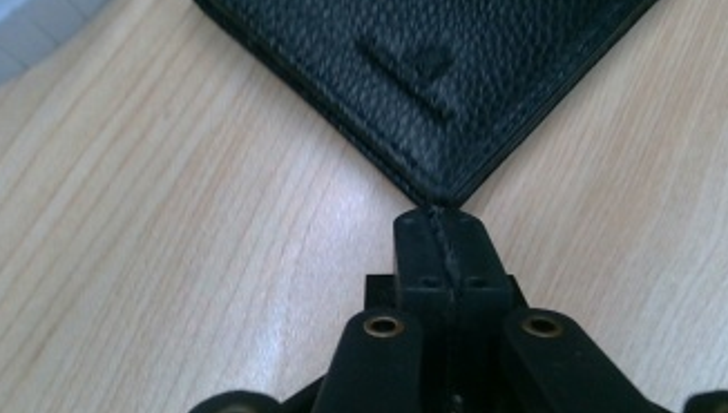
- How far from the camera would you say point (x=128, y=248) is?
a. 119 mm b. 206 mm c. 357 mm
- a.
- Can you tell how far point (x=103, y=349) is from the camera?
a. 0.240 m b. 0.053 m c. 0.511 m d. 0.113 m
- d.
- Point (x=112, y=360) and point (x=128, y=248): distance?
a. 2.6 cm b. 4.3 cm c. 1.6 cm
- a.
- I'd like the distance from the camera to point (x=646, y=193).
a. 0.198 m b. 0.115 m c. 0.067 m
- b.
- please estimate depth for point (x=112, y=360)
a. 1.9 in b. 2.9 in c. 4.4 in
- c.
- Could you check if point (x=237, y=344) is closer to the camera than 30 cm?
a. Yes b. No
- a.
